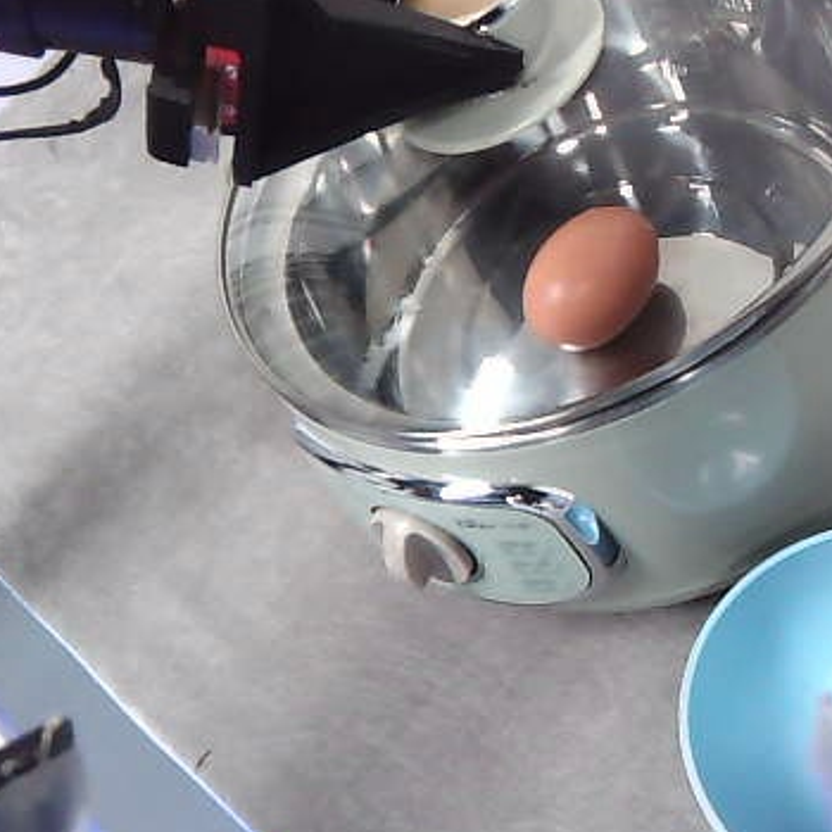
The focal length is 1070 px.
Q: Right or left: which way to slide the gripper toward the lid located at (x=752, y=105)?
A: Right
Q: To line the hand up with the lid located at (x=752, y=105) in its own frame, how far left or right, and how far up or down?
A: 10.6 centimetres to the right / 7.8 centimetres up
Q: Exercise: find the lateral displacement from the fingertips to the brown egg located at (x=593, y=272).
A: 4.8 centimetres to the right
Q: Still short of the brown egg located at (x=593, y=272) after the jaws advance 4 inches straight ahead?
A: Yes
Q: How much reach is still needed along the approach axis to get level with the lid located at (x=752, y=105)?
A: About 30.2 centimetres
